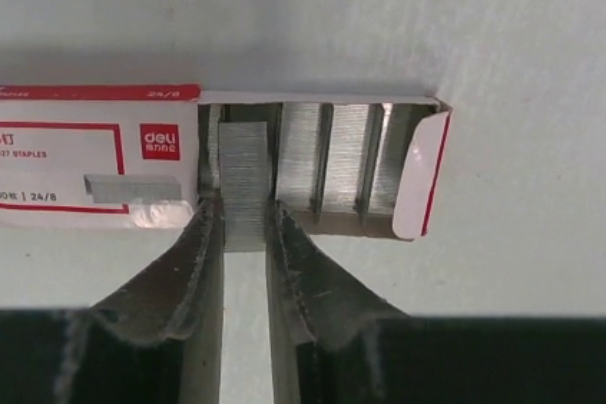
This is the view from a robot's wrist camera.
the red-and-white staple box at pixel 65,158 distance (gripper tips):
4.9cm
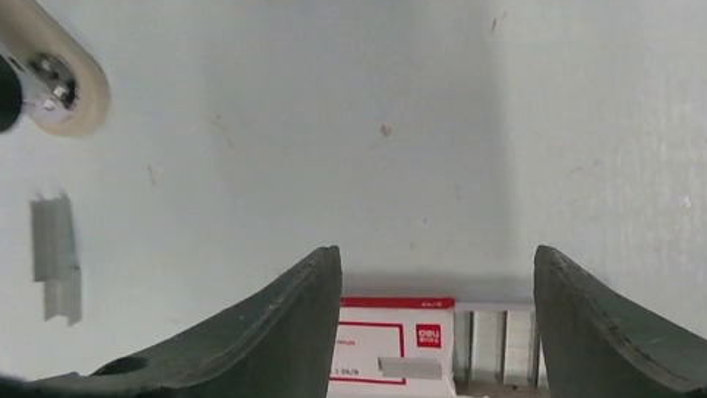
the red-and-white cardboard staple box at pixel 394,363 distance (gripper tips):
9.4cm
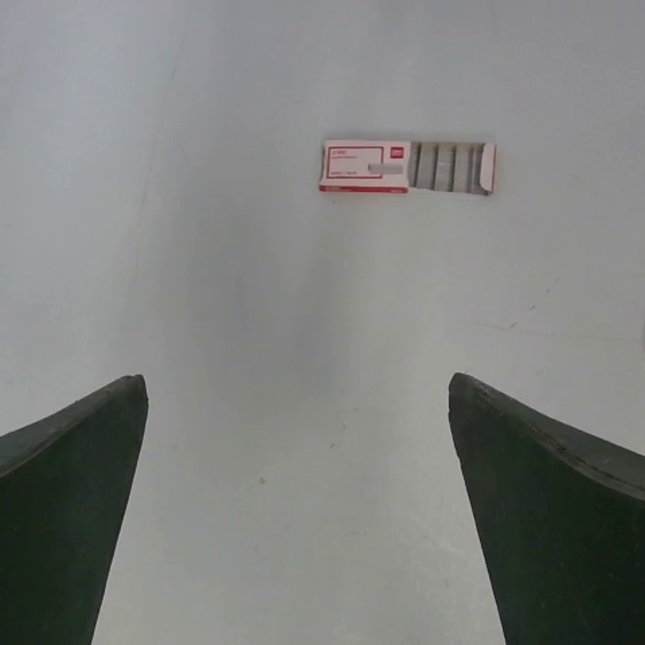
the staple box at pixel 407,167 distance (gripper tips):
29.6cm
